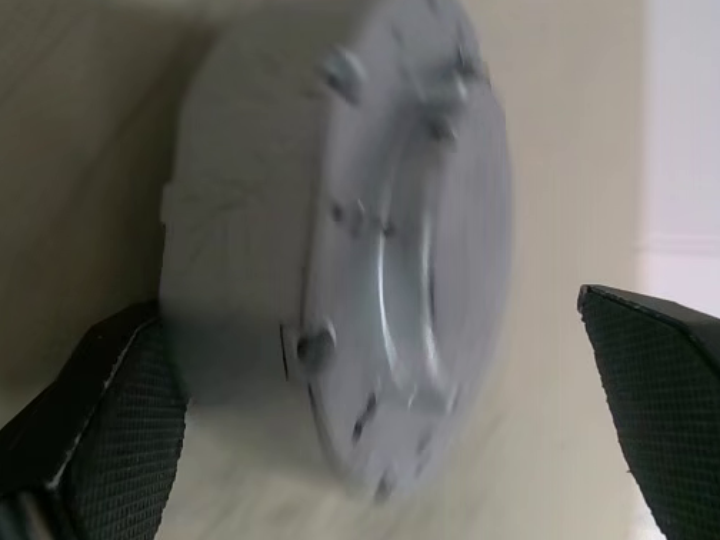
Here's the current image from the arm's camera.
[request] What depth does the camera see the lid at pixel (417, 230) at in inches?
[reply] 3.1
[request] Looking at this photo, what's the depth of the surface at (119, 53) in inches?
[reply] 3.2
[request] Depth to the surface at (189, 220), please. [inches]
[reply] 2.9
